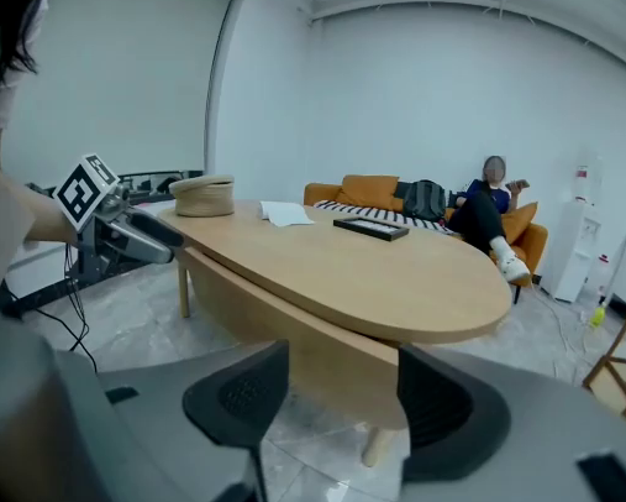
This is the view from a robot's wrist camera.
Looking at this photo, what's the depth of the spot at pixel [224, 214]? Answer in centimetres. The z-distance from the camera to the spot at pixel [224, 214] is 48.8 cm.
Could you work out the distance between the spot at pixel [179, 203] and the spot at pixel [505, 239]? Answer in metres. The spot at pixel [179, 203] and the spot at pixel [505, 239] are 1.245 m apart.
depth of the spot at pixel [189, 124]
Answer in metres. In camera coordinates, the spot at pixel [189, 124] has a depth of 1.227 m.
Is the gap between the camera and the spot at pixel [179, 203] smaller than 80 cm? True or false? true
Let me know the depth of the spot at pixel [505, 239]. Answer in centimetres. The camera sees the spot at pixel [505, 239] at a depth of 58.5 cm.
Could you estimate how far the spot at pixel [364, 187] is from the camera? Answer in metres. Looking through the camera, the spot at pixel [364, 187] is about 1.564 m away.
